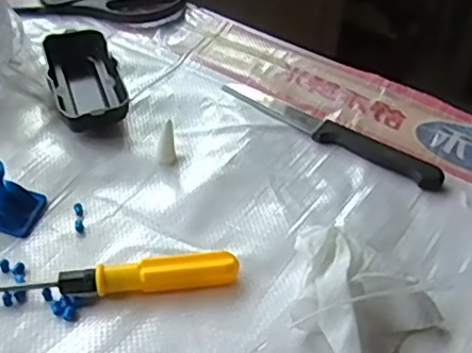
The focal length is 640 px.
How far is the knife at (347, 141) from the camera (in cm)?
47.0
